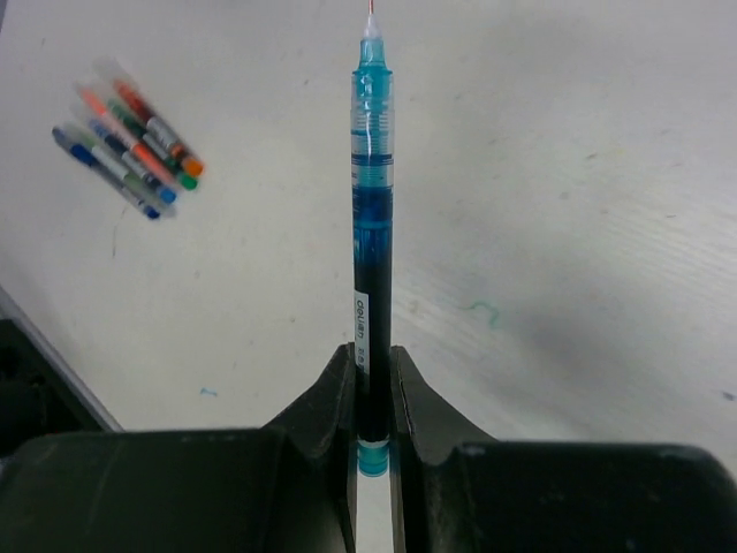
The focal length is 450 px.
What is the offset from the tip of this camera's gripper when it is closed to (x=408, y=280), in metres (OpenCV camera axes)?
(0.017, -0.019, 0.084)

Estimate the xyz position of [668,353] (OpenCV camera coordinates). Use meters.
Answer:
(0.117, 0.028, 0.180)

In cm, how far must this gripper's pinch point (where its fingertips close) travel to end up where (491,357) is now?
8.7

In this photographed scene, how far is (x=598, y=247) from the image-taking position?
0.631 ft

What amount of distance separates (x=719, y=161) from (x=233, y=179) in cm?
25.5

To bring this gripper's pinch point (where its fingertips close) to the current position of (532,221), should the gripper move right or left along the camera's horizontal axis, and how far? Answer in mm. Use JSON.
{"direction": "right", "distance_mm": 72}

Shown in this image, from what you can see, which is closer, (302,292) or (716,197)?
(716,197)

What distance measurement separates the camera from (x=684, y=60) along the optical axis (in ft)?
0.581

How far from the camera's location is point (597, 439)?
19.3cm

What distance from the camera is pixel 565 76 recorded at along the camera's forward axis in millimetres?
197

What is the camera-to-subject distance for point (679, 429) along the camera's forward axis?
0.179 metres

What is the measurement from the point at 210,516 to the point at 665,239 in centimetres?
19.9

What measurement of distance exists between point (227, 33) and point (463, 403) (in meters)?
0.271

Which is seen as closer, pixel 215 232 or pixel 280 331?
pixel 280 331

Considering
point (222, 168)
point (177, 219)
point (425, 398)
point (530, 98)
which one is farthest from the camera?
point (177, 219)

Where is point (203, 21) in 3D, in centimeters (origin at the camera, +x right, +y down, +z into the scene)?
(-11.8, -17.7, 30.2)

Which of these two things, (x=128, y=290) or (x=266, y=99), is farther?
(x=128, y=290)

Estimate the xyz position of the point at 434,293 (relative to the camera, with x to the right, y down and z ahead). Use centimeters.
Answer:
(2.8, 0.5, 22.7)

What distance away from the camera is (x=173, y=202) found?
317 mm

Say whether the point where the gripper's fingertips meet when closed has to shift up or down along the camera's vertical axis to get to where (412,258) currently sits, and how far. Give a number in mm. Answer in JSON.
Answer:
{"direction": "up", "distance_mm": 31}

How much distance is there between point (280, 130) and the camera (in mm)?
272

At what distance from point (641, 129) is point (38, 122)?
0.472m

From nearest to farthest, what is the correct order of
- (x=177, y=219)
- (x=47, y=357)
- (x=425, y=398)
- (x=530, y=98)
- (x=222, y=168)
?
(x=425, y=398) < (x=530, y=98) < (x=222, y=168) < (x=177, y=219) < (x=47, y=357)

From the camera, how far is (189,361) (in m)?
0.311

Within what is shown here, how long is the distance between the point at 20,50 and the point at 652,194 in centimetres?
53.0

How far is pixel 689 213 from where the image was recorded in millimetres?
177

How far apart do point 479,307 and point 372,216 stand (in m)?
0.124
